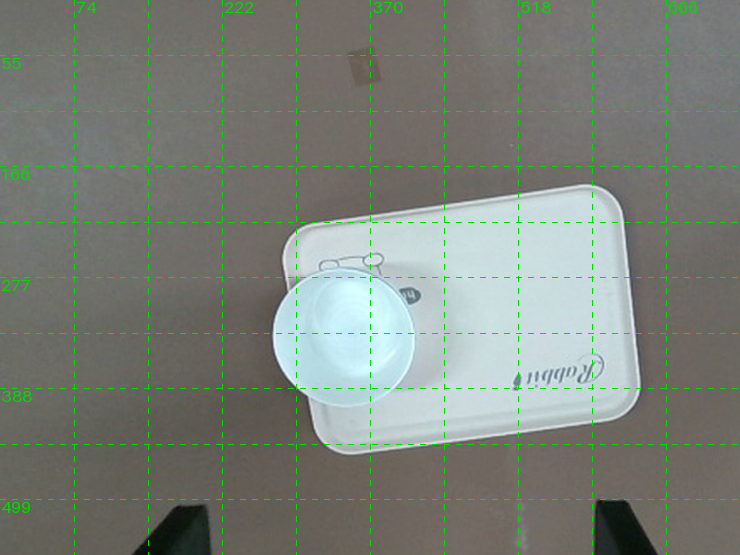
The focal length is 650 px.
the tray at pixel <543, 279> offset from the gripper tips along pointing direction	16.9in.
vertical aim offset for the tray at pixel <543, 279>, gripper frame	Up by 0.6in.
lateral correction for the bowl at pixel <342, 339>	Left by 3.3in.
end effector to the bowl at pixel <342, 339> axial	16.5in.
